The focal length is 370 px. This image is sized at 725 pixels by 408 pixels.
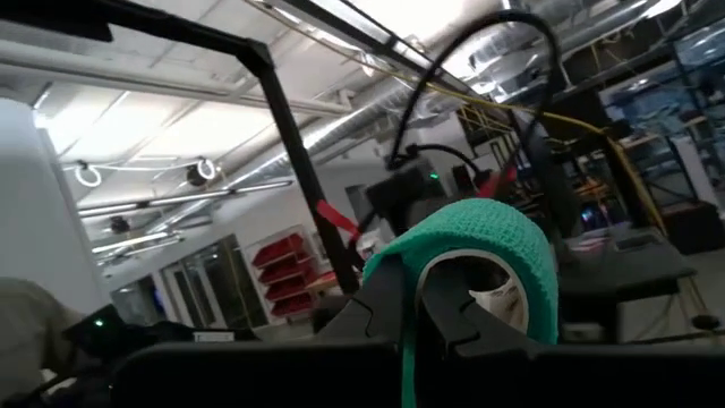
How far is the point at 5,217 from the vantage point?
7.073ft

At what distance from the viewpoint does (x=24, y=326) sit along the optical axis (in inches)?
26.37

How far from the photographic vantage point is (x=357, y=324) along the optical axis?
0.208 feet

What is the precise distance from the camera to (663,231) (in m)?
1.096

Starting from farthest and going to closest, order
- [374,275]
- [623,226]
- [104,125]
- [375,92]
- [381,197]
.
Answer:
[375,92], [104,125], [623,226], [381,197], [374,275]

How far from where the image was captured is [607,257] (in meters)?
1.088

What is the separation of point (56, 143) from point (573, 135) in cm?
401.9

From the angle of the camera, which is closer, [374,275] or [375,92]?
[374,275]

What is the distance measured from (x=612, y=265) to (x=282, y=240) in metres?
4.929

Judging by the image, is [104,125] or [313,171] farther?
[104,125]

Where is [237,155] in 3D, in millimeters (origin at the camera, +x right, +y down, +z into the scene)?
(-1798, -708, 5139)

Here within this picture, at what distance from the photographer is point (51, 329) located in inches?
27.97

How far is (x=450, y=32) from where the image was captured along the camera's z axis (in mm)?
3954

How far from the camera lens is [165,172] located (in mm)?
4655

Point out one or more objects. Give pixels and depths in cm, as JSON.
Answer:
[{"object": "teal fabric", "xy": [487, 245], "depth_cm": 9.3}]

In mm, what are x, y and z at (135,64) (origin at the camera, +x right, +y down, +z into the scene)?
(-1724, -1066, 2715)

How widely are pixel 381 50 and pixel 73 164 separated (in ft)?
10.885

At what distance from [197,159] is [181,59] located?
2080 mm
